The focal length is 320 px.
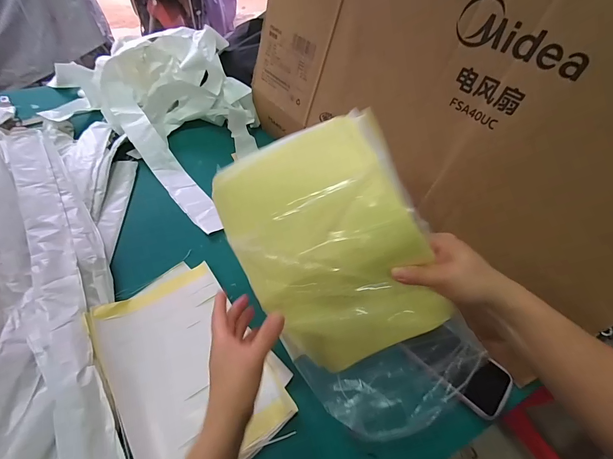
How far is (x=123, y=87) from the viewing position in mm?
799

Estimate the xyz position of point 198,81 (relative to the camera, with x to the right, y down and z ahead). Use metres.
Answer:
(-0.280, -0.385, 0.819)

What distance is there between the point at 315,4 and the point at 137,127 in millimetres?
470

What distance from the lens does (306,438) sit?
16.29 inches

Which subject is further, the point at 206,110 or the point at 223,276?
the point at 206,110

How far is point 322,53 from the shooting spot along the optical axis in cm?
59.8

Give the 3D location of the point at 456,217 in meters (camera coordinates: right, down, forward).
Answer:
(0.228, -0.019, 0.478)

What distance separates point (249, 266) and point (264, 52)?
0.57 metres

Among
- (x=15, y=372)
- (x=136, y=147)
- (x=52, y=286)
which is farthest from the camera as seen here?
(x=136, y=147)

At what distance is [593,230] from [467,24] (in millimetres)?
295

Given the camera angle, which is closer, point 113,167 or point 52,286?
point 52,286

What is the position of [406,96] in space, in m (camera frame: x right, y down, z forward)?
(0.158, -0.211, 0.500)

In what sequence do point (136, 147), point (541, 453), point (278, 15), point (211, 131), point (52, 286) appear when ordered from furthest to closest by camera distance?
point (541, 453) > point (211, 131) > point (136, 147) > point (278, 15) > point (52, 286)

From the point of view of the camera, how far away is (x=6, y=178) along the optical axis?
0.59m

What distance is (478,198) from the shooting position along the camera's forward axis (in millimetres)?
446

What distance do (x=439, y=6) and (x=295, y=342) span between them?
1.611 feet

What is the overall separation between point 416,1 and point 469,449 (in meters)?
1.29

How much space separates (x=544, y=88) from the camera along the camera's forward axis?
367mm

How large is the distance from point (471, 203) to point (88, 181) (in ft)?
2.35

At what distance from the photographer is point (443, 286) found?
0.33 m

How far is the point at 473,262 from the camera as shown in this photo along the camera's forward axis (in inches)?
12.74

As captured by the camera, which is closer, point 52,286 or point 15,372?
point 15,372

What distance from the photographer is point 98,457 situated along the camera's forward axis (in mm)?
345
